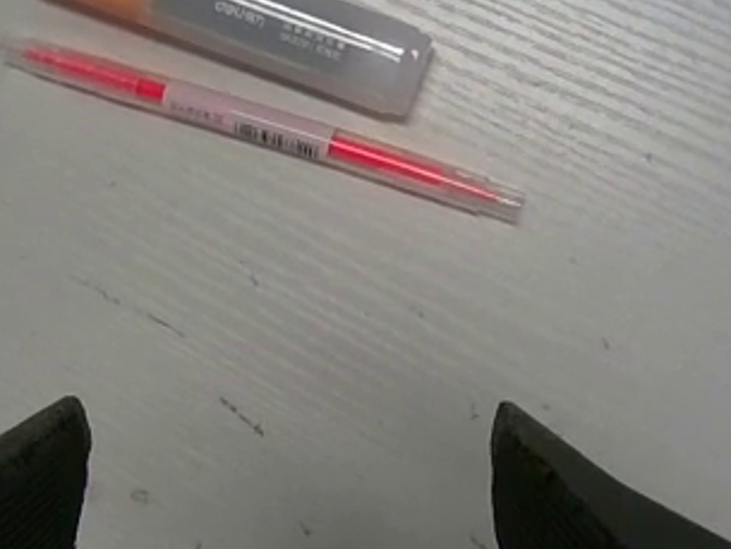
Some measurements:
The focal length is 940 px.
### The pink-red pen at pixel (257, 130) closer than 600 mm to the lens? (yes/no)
Yes.

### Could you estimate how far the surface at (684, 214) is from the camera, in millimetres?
Depth: 245 mm.

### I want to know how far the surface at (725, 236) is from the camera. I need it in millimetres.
Somewhere near 243 mm.

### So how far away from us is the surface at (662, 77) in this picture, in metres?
It's 0.244 m away.

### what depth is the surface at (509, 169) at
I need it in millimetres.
I'd estimate 251 mm.

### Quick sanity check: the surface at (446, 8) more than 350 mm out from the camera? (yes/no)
No.

